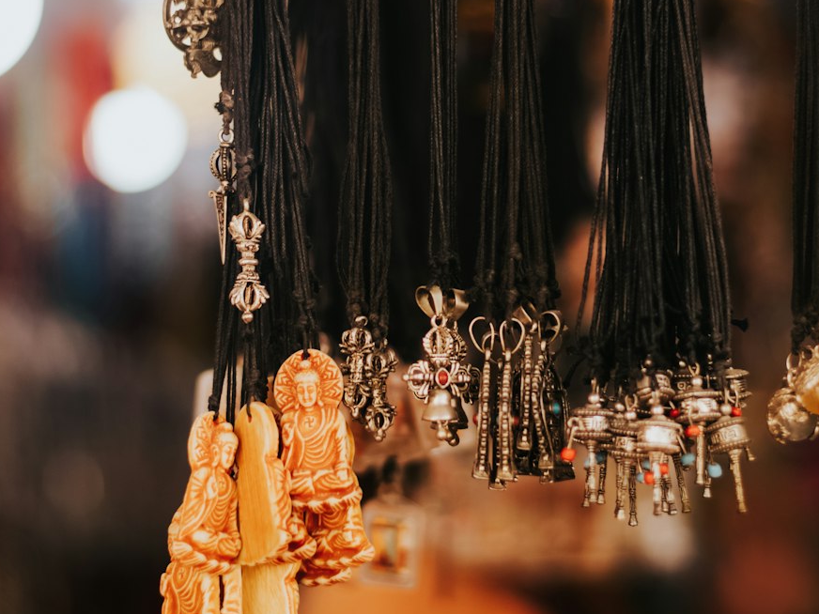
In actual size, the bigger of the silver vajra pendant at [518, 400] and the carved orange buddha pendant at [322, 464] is the carved orange buddha pendant.
